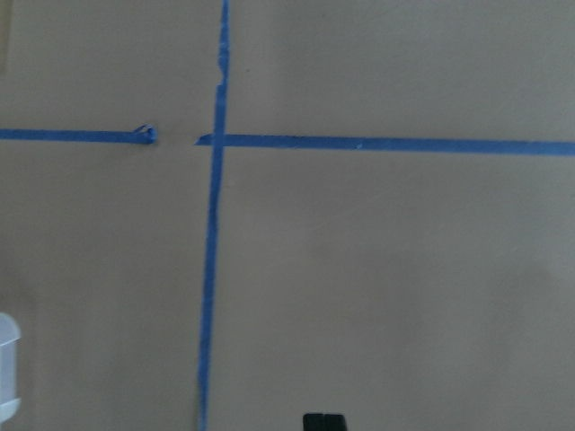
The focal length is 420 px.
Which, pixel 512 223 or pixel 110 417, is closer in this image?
pixel 512 223

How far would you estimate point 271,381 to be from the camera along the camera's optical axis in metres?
0.325

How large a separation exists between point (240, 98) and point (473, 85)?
0.583 feet

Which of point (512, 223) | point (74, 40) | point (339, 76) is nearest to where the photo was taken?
point (512, 223)

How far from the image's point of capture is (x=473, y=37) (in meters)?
0.305

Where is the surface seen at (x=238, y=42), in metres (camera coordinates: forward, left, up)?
(0.340, 0.041, 0.140)

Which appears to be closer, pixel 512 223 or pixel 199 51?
pixel 512 223

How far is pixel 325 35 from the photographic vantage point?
12.85 inches

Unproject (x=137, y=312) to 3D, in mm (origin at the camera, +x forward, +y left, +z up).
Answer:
(347, 126, -82)

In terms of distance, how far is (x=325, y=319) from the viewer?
319mm

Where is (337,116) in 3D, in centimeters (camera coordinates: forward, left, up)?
(32.2, -3.8, 7.6)

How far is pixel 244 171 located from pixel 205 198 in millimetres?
40

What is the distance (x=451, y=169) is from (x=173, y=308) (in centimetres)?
24.4

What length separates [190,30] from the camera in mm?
348

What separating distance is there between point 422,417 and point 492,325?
8.4 centimetres

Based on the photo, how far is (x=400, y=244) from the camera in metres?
0.310

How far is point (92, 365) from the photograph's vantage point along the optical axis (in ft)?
1.160

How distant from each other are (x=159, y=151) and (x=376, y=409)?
26.7 cm

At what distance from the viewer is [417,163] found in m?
0.310

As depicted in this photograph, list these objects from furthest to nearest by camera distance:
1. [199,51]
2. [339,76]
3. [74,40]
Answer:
[74,40], [199,51], [339,76]

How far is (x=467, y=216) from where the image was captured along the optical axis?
30.2cm

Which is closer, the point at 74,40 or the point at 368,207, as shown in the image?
the point at 368,207

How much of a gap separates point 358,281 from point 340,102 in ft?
0.454
